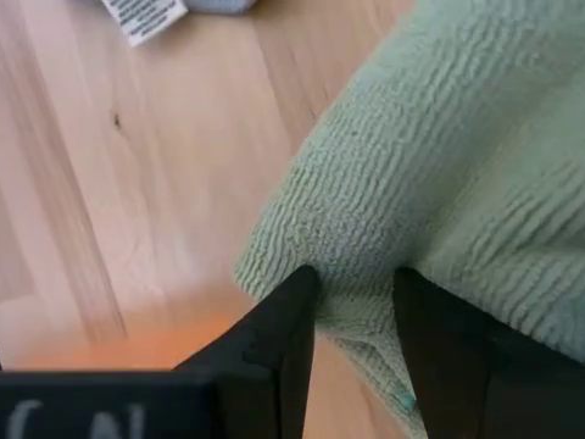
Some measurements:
Q1. Give me the range from the camera to point (1, 83). I need it in mm.
A1. 175

Q2. Need depth of point (39, 135) from the camera. I need it in mm.
A2. 170

Q3. Please tell me the depth of point (462, 303) as seen from the camera. I need it in mm.
A3. 79

Q4. How far away does point (579, 257) sit from the point where this was shot in mm?
A4. 75

Q5. Checking: how far is point (410, 418) from my camera right now in mm?
A5. 110

Q6. Say how far point (1, 83) is from point (579, 257). I need it in mm.
A6. 215

Q7. Is point (449, 250) nearer the camera than point (179, 285), or is it the reverse?
A7. point (449, 250)

